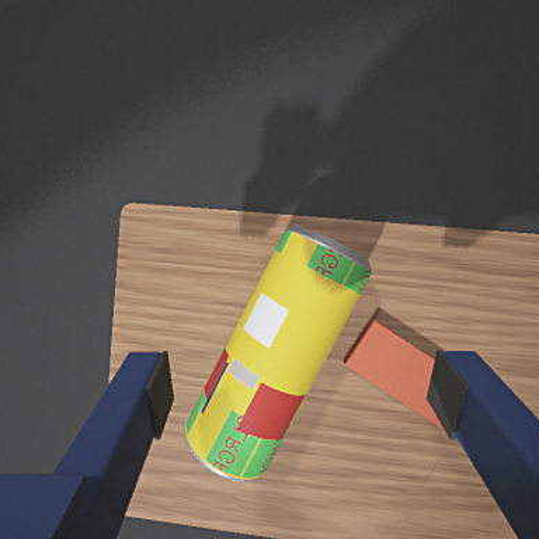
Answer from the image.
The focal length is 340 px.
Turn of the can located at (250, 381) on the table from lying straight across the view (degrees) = 63
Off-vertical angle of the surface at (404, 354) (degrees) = 90
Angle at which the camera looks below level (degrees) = 86
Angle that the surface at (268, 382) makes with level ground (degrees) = 5
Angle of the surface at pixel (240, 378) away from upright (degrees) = 65
